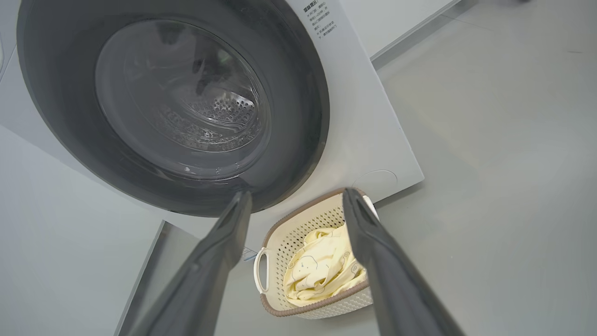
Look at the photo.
how far away is pixel [79, 196] from the camera in this shot
A rough figure will do.
1.04m
Range to pixel [504, 192]? A rough figure will do.
0.46m
Find the distance between pixel [208, 210] and pixel [72, 137]. A rough figure will do.
0.27m
Which lies at a shorter distance from the camera: pixel [275, 155] or pixel [208, 210]?
pixel [275, 155]
the depth at pixel [177, 223]? A rough figure will do.
0.61m
Estimate the camera's range to pixel [114, 251]. A rough figure will do.
1.05m
depth of pixel [72, 137]
A rough figure will do.
0.39m
